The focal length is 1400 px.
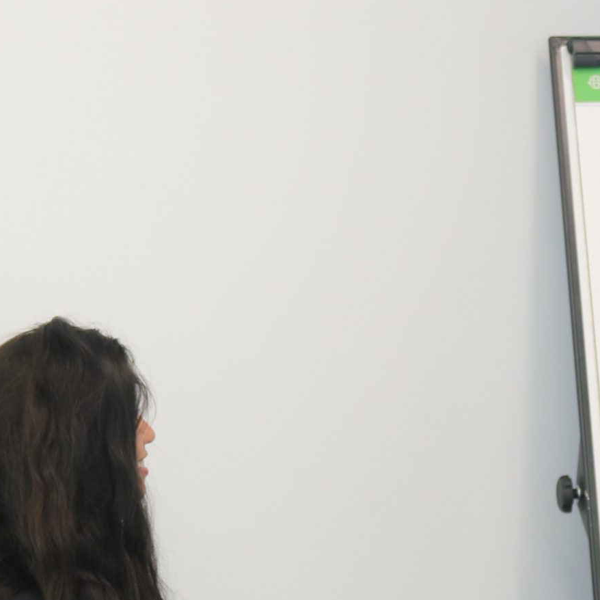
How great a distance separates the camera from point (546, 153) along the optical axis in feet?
9.03

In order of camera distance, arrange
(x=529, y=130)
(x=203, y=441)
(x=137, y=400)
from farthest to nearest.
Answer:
1. (x=529, y=130)
2. (x=203, y=441)
3. (x=137, y=400)

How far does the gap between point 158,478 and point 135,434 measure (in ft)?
1.26

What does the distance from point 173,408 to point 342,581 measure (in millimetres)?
450

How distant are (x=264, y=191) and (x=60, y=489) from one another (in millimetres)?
761

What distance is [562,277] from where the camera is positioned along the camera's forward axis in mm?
2760

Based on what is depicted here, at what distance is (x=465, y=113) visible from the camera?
2635 millimetres

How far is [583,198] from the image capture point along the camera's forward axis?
258 centimetres

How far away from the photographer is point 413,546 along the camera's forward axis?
249 cm

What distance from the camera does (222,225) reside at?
7.53 ft

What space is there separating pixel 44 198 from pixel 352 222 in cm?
59

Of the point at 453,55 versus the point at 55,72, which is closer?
the point at 55,72

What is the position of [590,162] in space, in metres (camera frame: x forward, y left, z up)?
(2.60, -0.54, 0.25)

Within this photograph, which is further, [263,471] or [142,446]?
[263,471]

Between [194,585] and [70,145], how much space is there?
716 mm

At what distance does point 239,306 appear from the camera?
231 cm

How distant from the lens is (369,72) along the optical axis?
8.21ft

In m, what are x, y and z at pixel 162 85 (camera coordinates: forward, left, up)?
(2.24, 0.21, 0.33)

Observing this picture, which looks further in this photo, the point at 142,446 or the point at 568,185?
the point at 568,185

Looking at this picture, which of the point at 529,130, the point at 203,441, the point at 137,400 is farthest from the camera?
the point at 529,130

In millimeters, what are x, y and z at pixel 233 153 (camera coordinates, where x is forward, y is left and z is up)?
(2317, 108, 237)

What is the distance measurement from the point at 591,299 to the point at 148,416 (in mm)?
873

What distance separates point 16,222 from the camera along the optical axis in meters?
2.08
